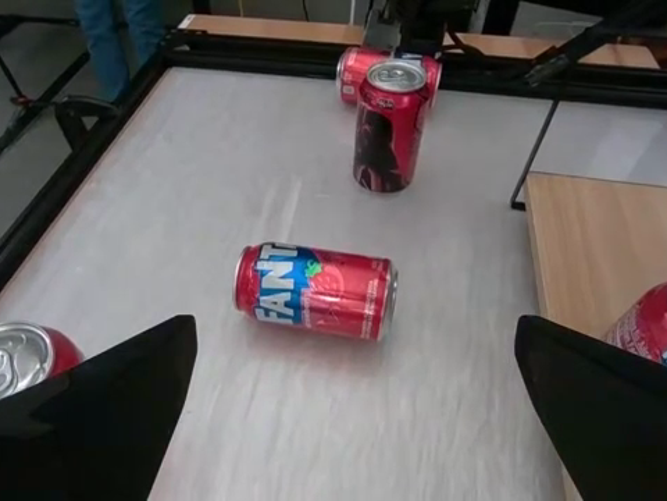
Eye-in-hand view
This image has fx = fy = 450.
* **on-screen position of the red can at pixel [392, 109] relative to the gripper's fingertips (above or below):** Above
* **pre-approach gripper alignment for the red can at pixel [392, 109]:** Right: 0.061 m / up: 0.041 m
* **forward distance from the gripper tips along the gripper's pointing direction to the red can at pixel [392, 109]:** 0.320 m
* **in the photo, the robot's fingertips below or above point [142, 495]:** Above
